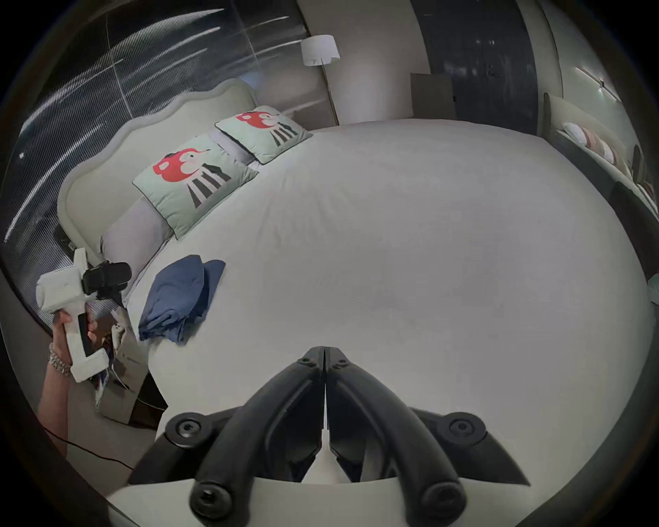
Pixel [449, 118] sits 1.113 m from the camera.
Along the camera's viewing axis, pixel [377, 206] is 0.349 m out.
Of pixel [345, 158] and pixel [465, 284], the one in front from the camera's view is pixel [465, 284].
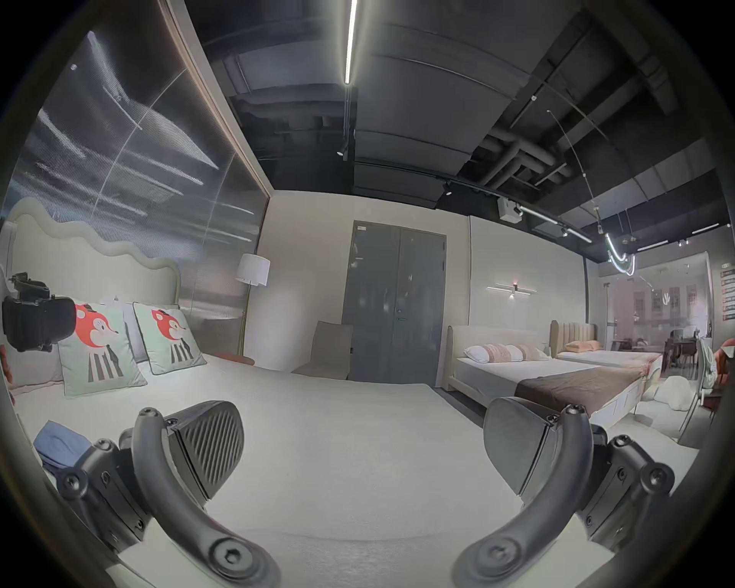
Pixel [506, 359] sits 2.426 m from the camera.
Along the camera's viewing axis, pixel [331, 309] is 2.923 m out.
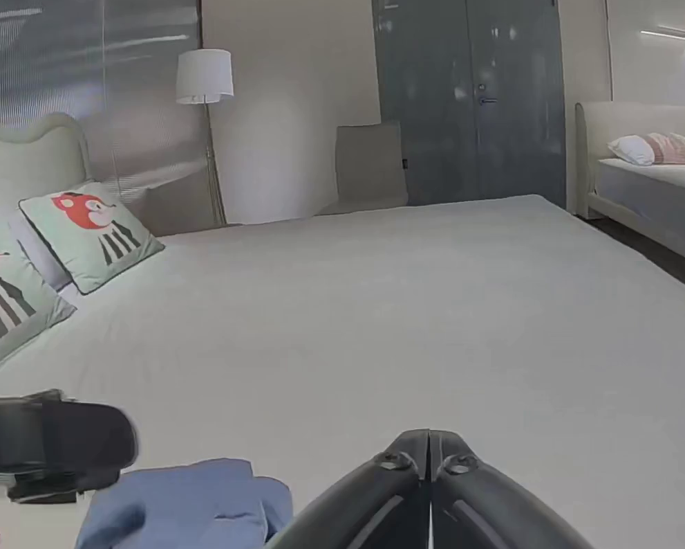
Pixel [415, 80] sits 2.686 m from the camera.
Along the camera's viewing axis, pixel [256, 149] is 2.986 m out.
